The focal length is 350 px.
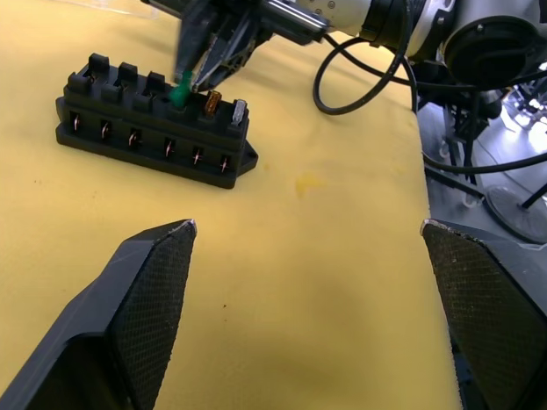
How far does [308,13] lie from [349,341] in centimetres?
19.0

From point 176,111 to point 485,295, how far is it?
0.157 meters

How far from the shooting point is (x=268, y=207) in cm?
19.6

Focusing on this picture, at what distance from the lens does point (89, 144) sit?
0.595ft

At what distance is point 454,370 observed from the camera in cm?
15.9

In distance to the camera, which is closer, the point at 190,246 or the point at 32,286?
the point at 190,246

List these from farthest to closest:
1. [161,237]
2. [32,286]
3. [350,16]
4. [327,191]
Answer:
[350,16] > [327,191] > [32,286] > [161,237]

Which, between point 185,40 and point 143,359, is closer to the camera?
point 143,359

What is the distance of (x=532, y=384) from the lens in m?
0.061

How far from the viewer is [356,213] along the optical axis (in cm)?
21.6

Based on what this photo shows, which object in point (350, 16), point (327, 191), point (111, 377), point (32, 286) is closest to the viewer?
point (111, 377)

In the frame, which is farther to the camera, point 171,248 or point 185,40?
point 185,40

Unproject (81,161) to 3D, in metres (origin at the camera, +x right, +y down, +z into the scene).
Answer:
(-0.100, -0.023, 0.179)

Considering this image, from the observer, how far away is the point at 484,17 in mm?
246

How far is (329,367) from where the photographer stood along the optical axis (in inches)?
5.60

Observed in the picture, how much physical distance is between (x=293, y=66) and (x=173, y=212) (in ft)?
0.742

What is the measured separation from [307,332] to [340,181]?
4.51 inches

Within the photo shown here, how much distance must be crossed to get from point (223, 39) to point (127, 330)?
17.5 centimetres

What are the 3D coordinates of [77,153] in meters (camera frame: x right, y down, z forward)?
(-0.104, -0.027, 0.182)

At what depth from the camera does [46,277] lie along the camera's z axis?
5.31 inches

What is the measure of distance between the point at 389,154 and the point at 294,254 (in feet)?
0.482

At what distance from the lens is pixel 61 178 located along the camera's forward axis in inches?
6.61

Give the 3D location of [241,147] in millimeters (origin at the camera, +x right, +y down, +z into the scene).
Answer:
(-18, -31, 188)
